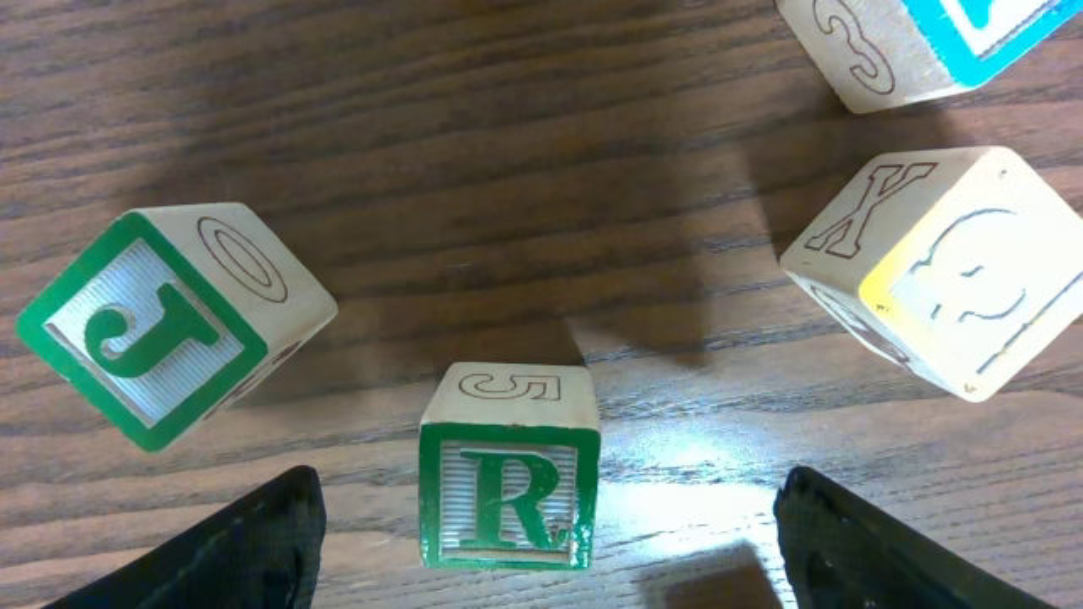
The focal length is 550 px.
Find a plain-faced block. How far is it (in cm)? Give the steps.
Position in the image: (938, 254)
Edges: (860, 174), (1043, 347)
Apparent span = √((1043 - 860)² + (347 - 174)²) = 252 px
Physical span ≈ 4.1 cm
Depth = focal length × physical span / apparent span = 550 × 4.1 / 252 = 8.9 cm
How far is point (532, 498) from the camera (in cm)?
9.1
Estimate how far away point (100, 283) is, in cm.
8.4
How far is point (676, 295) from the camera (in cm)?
11.5
